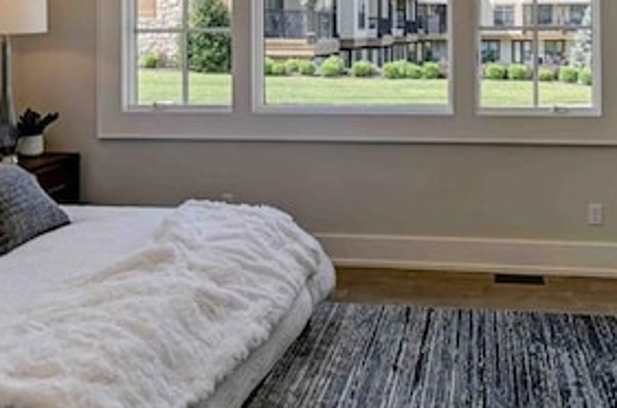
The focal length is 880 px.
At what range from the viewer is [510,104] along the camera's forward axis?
16.6 feet

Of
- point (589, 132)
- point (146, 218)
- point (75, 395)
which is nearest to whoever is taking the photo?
point (75, 395)

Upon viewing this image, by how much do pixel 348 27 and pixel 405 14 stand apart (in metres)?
0.35

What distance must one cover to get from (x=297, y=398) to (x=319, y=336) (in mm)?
658

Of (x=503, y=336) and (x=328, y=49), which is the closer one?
(x=503, y=336)

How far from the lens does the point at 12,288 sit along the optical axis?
2.68 meters

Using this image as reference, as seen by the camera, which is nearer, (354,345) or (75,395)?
(75,395)

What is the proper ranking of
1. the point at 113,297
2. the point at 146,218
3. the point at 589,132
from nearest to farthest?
the point at 113,297 → the point at 146,218 → the point at 589,132

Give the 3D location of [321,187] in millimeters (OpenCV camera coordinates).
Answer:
(74, -104, 5210)

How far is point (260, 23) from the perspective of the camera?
5.19 metres

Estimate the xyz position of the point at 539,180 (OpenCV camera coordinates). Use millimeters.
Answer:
(1292, -140, 5024)

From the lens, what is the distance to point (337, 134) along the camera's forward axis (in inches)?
202

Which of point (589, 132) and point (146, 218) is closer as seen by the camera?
point (146, 218)

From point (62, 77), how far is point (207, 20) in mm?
974

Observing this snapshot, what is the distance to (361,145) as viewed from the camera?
202 inches

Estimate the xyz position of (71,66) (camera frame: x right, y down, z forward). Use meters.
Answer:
(-1.47, -0.85, 5.30)

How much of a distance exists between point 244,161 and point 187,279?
263 centimetres

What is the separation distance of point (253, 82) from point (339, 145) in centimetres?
64

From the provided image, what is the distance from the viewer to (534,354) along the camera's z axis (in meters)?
3.75

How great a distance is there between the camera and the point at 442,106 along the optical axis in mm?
5119

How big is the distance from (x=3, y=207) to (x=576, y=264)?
10.5 ft

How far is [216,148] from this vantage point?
5.27m

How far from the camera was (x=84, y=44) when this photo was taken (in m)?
5.27
